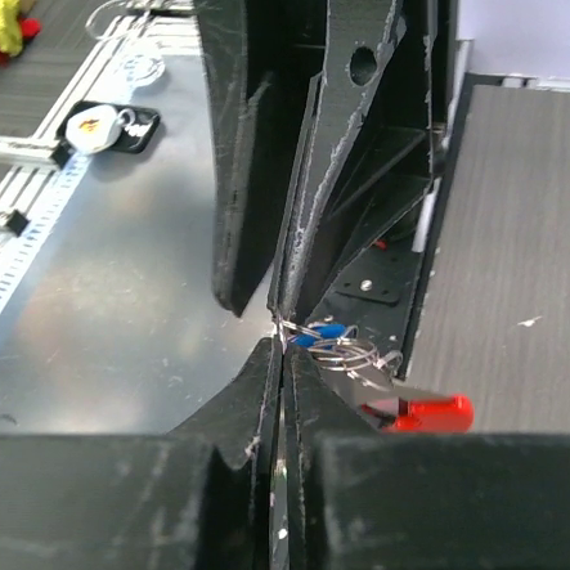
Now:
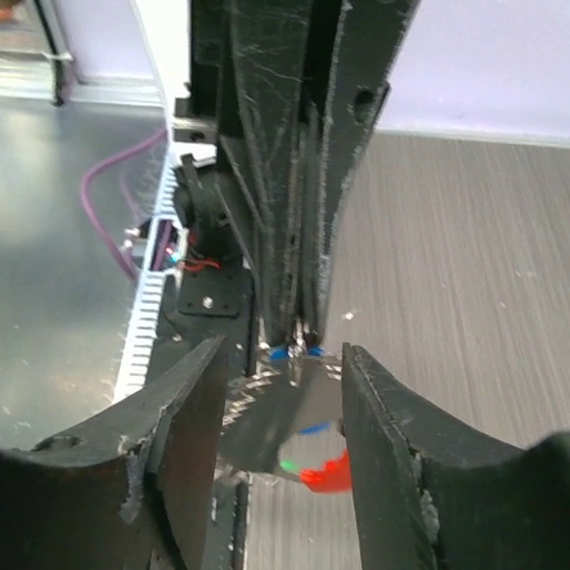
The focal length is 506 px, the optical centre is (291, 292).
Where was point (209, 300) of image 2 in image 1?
[367, 283]
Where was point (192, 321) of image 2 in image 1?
[347, 302]
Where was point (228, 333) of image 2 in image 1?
[383, 321]
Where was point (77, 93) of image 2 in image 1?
hidden
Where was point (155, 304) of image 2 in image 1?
hidden
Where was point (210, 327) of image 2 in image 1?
[365, 312]
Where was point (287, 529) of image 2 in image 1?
hidden
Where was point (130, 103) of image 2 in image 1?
hidden
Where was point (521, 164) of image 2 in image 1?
out of view
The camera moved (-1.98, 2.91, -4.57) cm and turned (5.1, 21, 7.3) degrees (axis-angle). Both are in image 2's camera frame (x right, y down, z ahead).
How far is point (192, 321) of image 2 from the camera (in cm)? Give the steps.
In image 1: (347, 302)
Lens distortion: small
Without the rotation = (347, 302) rotated by (-5.1, -21, -7.3) degrees = (162, 353)
Shift in y = 353 − 321 = 32 px
Pixels from centre = 353 − 292 = 61 px
Depth = (focal length × move down − pixels from centre × move ahead) / shift = (506 × 2.91 − 61 × (-4.57)) / 32 = (1472.46 − (-278.77)) / 32 = 1751.23 / 32 = 54.7 cm
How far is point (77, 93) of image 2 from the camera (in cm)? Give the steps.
In image 1: hidden, so can't triangulate
Depth by eye ≈ 74.7 cm
